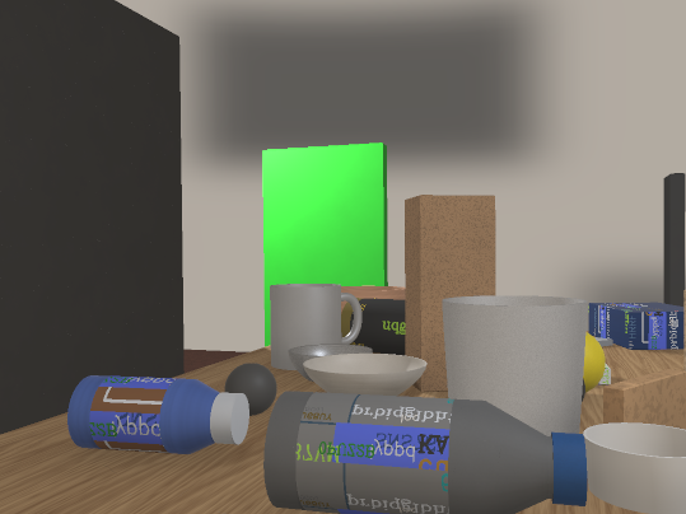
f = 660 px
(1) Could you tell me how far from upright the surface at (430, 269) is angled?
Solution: 0°
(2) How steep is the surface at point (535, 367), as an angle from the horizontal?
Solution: 86°
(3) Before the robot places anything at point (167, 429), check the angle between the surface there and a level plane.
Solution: 84°
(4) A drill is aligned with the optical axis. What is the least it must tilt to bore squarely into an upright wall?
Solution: 0°
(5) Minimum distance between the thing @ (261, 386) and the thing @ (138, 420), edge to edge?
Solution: 5.4 cm
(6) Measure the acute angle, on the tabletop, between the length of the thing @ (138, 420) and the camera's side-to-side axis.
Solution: 12°
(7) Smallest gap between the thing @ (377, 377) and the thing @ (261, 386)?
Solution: 3.1 cm
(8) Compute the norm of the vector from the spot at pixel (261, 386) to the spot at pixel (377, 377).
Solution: 8.6 cm
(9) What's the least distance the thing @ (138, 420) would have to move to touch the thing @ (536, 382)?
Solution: 12.4 cm
